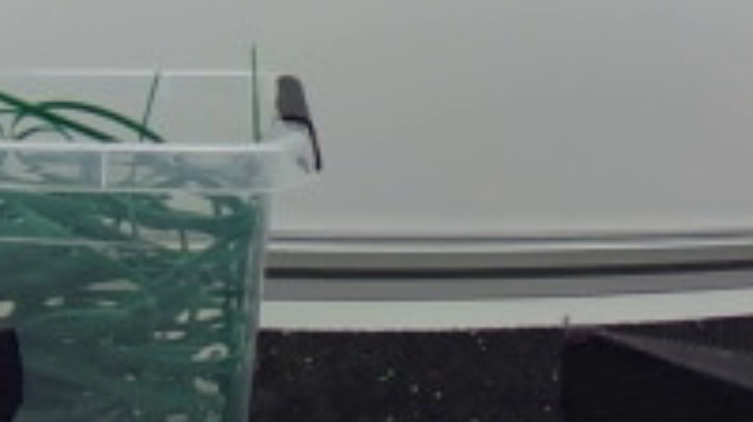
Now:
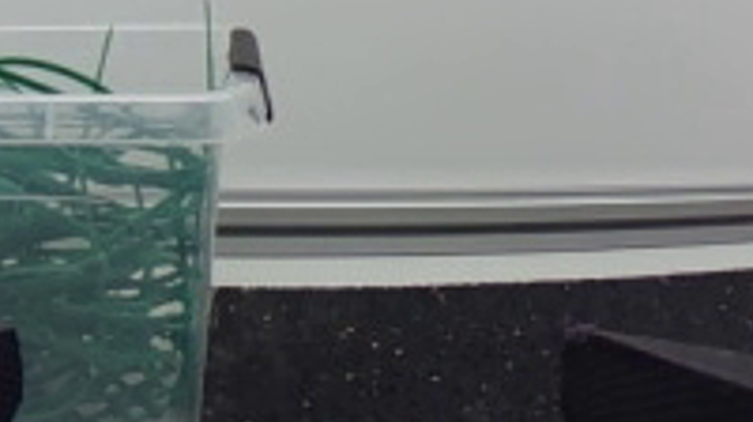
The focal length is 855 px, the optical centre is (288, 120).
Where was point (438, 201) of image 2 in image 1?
[477, 244]
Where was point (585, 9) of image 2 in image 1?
[623, 53]
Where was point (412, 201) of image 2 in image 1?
[450, 244]
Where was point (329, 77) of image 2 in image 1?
[370, 120]
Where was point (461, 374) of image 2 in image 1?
[499, 418]
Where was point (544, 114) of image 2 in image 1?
[581, 158]
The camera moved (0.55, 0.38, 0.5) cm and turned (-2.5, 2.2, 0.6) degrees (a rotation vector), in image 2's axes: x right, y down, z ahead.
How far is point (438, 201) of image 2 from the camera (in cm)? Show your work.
Same point in image 1: (477, 244)
Lens distortion: small
Corrected for the turn = (477, 244) rotated by (2.5, -2.2, -0.6) degrees = (443, 204)
Parallax in x = 443 − 438 = 5 px, too small to triangulate
Depth by eye ≈ 61.8 cm
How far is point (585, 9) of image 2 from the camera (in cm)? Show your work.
Same point in image 1: (623, 53)
Lens distortion: too large to triangulate
Depth by eye ≈ 62.1 cm
